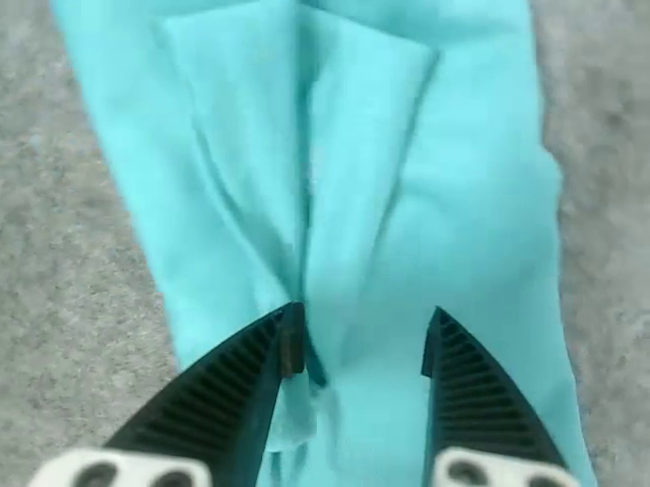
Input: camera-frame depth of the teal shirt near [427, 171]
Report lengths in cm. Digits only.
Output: 13
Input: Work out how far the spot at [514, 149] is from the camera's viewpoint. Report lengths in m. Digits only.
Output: 0.13
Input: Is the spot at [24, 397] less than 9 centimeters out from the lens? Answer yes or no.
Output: no
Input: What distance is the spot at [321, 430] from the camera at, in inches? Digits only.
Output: 6
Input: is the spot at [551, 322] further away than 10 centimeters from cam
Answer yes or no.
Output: yes
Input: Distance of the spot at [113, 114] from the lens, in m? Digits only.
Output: 0.13
